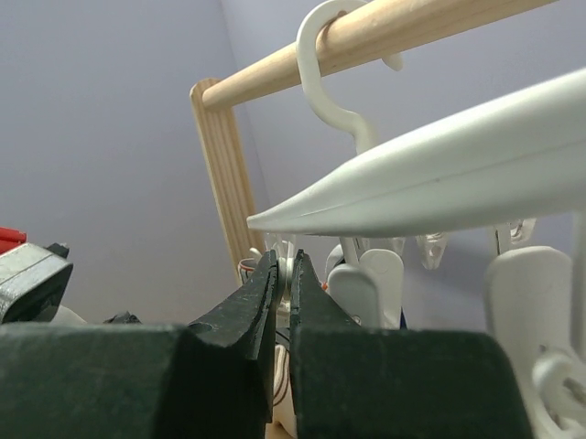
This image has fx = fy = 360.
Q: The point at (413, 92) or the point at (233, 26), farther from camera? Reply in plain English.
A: The point at (233, 26), by depth.
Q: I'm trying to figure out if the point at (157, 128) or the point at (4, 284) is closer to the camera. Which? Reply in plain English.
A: The point at (4, 284) sits closer.
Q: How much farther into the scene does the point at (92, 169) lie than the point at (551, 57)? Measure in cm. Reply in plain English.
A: Depth difference is 28.5 centimeters.
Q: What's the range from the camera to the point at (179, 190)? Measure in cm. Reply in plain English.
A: The camera is 63.6 centimeters from the point at (179, 190).
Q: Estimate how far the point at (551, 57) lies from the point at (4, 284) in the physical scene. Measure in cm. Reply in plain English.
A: Around 38.0 centimeters, point to point.
